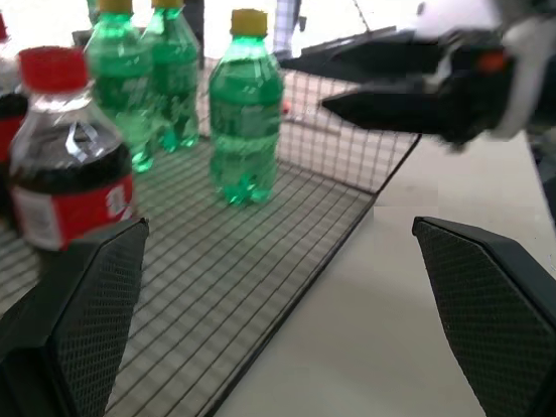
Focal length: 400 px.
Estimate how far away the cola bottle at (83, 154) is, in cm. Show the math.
True size ≈ 5.8 cm
Opposite edges: (10, 160), (128, 151)
Size in pixels = √((128 - 10)² + (160 - 151)²) = 118 px
Depth = focal length · true size / size in pixels = 400 · 5.8 / 118 = 19.7 cm
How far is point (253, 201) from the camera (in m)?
0.363
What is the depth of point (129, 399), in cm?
20.6
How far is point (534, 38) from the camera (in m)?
0.213
